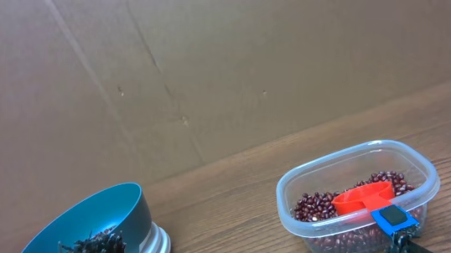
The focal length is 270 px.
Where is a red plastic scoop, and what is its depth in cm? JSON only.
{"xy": [369, 197], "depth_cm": 26.7}
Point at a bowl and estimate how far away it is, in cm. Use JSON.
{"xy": [116, 208], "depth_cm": 44.1}
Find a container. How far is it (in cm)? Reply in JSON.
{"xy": [346, 237], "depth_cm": 25.6}
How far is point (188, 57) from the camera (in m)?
0.555
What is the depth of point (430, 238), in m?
0.276
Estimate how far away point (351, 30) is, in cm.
53.4
